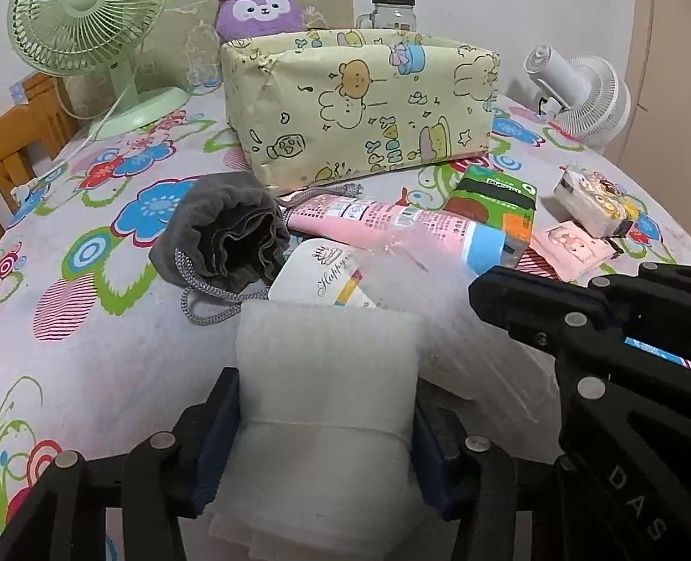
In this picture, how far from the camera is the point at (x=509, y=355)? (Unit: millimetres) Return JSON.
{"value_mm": 131}
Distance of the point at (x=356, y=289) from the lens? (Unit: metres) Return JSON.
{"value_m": 0.154}
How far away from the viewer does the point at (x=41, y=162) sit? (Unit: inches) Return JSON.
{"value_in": 17.6}
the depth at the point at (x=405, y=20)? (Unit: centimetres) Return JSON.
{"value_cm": 43.7}
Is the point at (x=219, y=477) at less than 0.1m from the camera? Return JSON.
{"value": true}
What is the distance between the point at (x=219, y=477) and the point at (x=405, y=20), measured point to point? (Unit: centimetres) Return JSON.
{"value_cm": 61.9}
